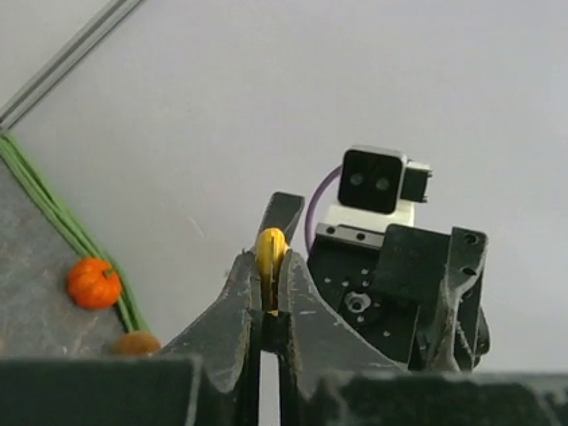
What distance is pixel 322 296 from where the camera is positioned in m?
0.319

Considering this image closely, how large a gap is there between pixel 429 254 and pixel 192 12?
2.227 ft

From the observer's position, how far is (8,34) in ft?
2.493

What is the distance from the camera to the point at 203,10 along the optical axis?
0.846m

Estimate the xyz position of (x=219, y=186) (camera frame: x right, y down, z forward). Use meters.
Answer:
(-0.108, -0.045, 0.881)

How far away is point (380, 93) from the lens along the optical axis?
2.663ft

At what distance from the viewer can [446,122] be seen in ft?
2.619

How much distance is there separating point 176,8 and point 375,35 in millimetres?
327

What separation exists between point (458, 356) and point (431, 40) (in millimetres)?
631

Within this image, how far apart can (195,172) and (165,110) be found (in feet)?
0.379

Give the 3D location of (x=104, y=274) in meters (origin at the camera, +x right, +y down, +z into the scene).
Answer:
(-0.270, 0.092, 0.788)

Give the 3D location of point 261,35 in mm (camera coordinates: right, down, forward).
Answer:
(-37, -284, 835)

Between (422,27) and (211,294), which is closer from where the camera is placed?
(422,27)

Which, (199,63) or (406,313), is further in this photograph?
(199,63)

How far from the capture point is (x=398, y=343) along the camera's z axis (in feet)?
1.005

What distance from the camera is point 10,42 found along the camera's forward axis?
0.775 metres

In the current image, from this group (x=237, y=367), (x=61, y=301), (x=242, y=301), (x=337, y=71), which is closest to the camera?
(x=237, y=367)

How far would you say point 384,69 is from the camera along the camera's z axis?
805 mm

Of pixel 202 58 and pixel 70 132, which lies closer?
pixel 202 58

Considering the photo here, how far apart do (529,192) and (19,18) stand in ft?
2.596

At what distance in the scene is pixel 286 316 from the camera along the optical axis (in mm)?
101

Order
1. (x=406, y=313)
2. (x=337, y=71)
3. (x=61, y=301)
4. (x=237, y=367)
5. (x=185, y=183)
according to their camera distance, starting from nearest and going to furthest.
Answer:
(x=237, y=367), (x=406, y=313), (x=61, y=301), (x=337, y=71), (x=185, y=183)

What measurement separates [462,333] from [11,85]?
85.8 centimetres
